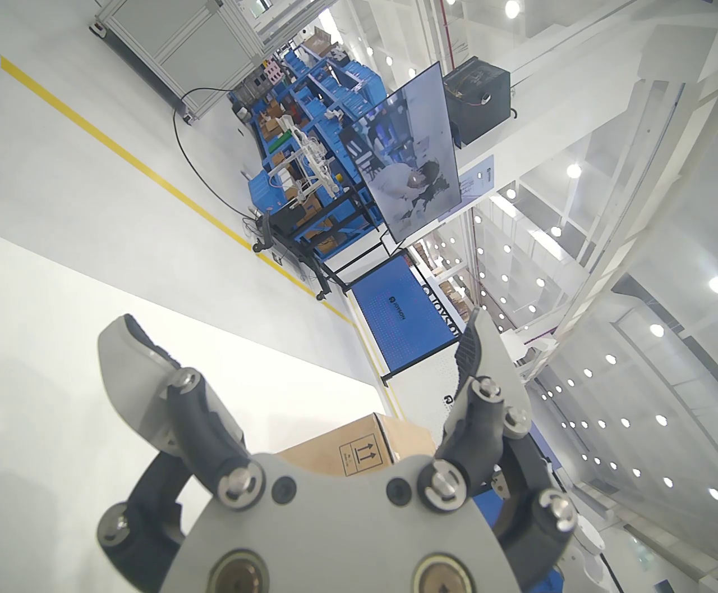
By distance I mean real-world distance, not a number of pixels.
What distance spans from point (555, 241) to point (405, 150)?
15.250 feet

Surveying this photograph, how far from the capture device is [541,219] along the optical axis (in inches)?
196.16

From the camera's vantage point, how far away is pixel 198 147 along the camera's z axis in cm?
231.6

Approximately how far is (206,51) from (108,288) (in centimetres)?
284.4

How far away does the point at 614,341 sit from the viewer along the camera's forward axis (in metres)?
4.800

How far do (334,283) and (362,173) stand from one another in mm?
2032

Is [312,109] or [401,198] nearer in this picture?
[401,198]

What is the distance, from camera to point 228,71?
223.0 centimetres

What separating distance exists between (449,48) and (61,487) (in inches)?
231.12

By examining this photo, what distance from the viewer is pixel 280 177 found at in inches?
117.12

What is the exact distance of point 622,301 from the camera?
4.434 metres

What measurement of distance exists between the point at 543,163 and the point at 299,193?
4221 millimetres

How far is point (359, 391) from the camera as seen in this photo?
0.789 metres

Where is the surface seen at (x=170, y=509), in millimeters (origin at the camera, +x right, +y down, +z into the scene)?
(-49, 58, 71)

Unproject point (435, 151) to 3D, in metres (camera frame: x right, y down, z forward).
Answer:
(0.767, -1.241, 2.192)

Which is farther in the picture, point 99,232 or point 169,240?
point 169,240

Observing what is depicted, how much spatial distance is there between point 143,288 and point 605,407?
808.3 cm

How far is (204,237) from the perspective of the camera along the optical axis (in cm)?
168.2

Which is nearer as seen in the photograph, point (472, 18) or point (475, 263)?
point (472, 18)

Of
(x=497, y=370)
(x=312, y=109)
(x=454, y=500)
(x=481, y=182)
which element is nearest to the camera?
(x=454, y=500)

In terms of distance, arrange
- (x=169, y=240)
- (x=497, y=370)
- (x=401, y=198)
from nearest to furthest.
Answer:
(x=497, y=370) < (x=169, y=240) < (x=401, y=198)

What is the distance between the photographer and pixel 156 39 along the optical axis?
1.872 metres

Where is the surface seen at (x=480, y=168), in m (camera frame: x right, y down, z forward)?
(1.699, -1.641, 3.253)
